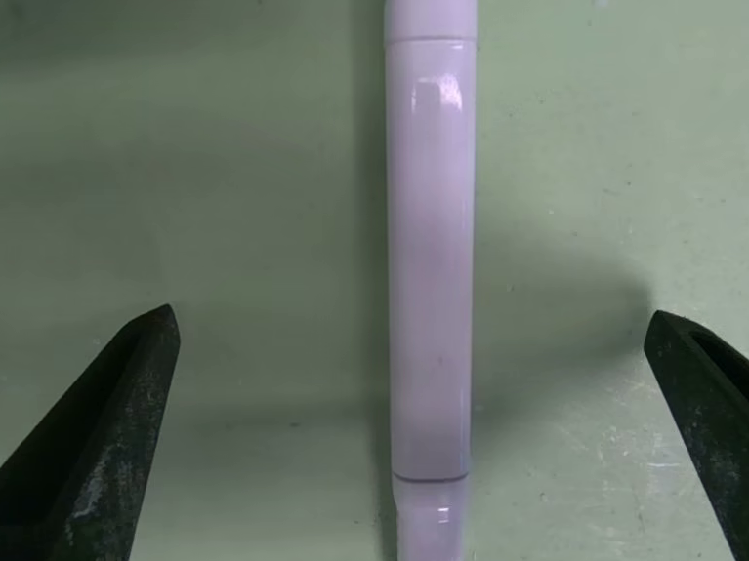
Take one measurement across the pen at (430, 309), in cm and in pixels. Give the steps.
Real size ≈ 1.5 cm
Edge pixels: (389, 309), (472, 309)
Size in the image = 472 - 389 = 83 px
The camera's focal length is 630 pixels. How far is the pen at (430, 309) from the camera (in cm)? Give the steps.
Depth = focal length * real size / size in the image = 630 * 1.5 / 83 = 11.4 cm
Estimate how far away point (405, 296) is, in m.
0.12
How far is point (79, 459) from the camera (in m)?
0.08
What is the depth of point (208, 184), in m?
0.12
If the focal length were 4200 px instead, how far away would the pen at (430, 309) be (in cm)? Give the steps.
Depth = focal length * real size / size in the image = 4200 * 1.5 / 83 = 75.9 cm
